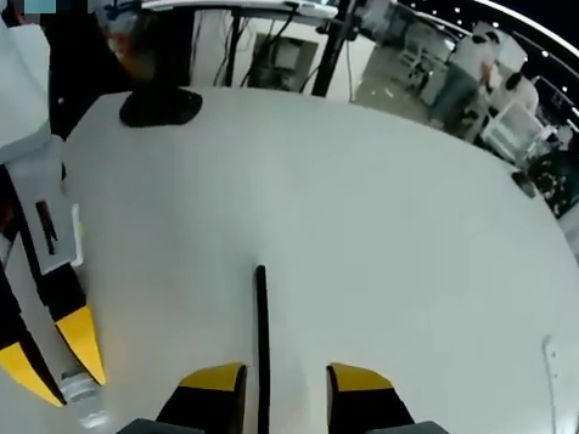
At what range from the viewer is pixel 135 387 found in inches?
4.02

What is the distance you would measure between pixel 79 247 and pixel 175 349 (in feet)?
0.26

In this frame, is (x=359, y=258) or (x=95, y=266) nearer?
(x=95, y=266)

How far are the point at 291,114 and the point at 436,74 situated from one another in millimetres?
3787

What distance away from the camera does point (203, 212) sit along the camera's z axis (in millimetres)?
192

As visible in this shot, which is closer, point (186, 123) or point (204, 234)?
point (204, 234)

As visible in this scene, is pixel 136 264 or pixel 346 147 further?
pixel 346 147

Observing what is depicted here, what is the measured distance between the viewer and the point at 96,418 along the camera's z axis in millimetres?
79

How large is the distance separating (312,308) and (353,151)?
8.15 inches

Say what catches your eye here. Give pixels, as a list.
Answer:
- cable [259, 315]

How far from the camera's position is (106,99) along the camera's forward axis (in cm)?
27.7

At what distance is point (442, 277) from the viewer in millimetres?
209

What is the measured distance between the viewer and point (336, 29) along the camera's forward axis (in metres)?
0.38

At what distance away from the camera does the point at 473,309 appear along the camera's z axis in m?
0.20

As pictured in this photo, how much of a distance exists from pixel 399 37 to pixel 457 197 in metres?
5.29

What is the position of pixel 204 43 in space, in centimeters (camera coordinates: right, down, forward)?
(-47.7, -104.7, 121.4)

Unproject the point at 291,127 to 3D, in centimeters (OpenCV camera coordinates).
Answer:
(0.3, -11.0, 30.1)

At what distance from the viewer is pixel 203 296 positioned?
0.15 metres
